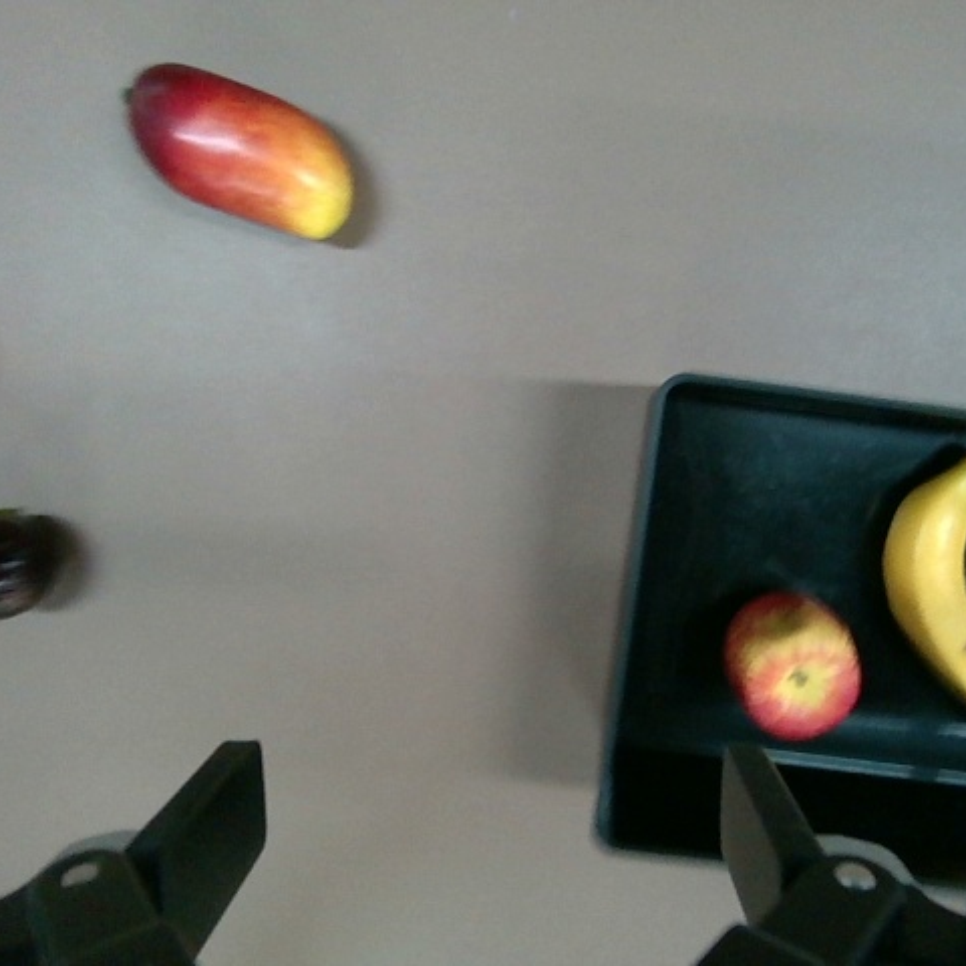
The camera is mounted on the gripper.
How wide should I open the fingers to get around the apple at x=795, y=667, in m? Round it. Approx. 0.07 meters
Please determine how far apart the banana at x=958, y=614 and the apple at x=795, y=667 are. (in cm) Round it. Approx. 10 centimeters
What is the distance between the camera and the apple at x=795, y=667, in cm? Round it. Approx. 41 centimeters
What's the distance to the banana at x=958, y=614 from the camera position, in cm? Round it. Approx. 43 centimeters
